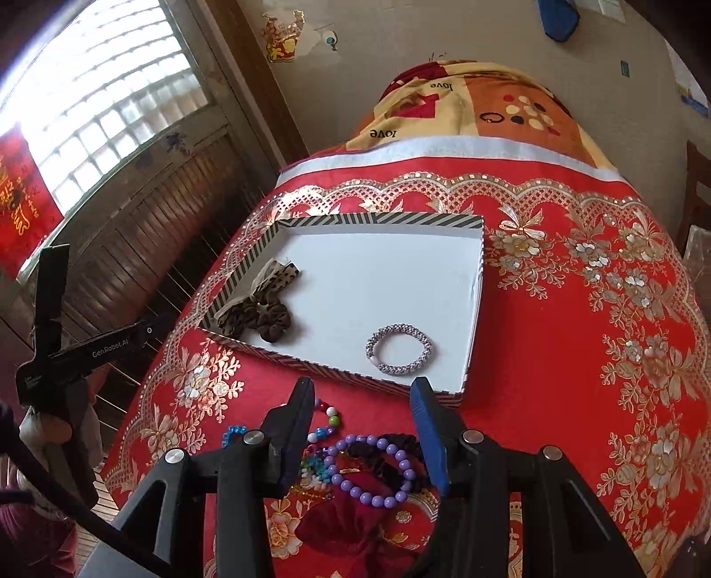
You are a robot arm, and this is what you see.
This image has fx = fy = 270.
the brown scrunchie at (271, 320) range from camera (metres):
0.310
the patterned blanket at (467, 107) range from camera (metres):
0.409
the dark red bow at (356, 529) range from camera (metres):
0.160
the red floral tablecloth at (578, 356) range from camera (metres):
0.199
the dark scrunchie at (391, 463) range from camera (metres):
0.194
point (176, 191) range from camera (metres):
0.484
